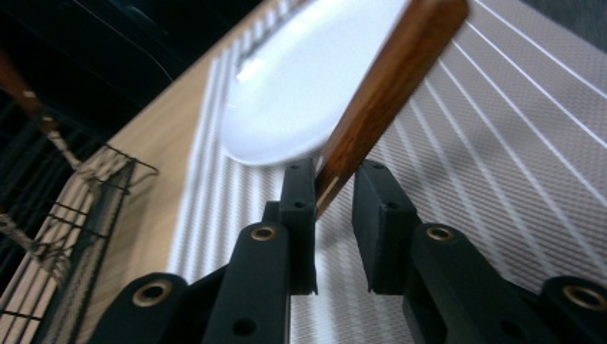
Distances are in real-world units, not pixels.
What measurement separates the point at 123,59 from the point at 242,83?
4.594 feet

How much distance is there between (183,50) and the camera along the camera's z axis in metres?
1.75

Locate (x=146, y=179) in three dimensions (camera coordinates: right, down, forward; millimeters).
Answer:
(-200, 11, 397)

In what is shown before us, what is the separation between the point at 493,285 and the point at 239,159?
20.8cm

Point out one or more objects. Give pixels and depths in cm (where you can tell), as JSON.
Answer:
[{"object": "handle", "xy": [387, 86]}, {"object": "caddy", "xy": [92, 215], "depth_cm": 38.3}]

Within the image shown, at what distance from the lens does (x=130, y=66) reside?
1.45 m

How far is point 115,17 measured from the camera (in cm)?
142.3

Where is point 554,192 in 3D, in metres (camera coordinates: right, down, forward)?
(0.097, 0.008, 0.119)

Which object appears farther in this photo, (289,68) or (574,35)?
(289,68)

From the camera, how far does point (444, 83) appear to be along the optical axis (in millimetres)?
180

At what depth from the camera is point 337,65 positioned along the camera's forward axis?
25.7 centimetres

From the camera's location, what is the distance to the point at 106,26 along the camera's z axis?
138.1 centimetres

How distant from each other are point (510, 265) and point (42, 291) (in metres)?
0.55

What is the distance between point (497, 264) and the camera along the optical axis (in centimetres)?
11.8

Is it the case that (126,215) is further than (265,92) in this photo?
Yes

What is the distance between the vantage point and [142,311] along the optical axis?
53 millimetres

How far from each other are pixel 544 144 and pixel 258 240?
13.0 cm

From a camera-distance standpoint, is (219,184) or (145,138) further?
(145,138)
